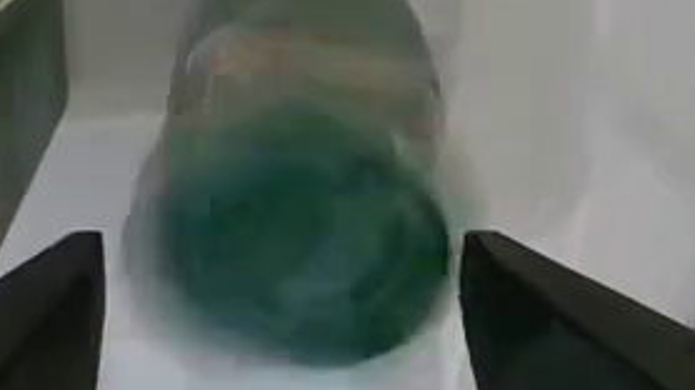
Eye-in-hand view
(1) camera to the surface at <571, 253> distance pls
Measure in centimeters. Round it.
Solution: Looks like 25 cm.
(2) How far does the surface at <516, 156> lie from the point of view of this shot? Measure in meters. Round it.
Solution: About 0.24 m.
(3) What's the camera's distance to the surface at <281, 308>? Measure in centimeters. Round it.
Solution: Close to 12 cm.
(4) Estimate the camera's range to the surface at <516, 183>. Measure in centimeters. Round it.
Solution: Somewhere near 24 cm.
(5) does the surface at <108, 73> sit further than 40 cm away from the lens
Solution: nope
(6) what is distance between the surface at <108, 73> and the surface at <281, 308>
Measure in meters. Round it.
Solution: 0.12 m or so.
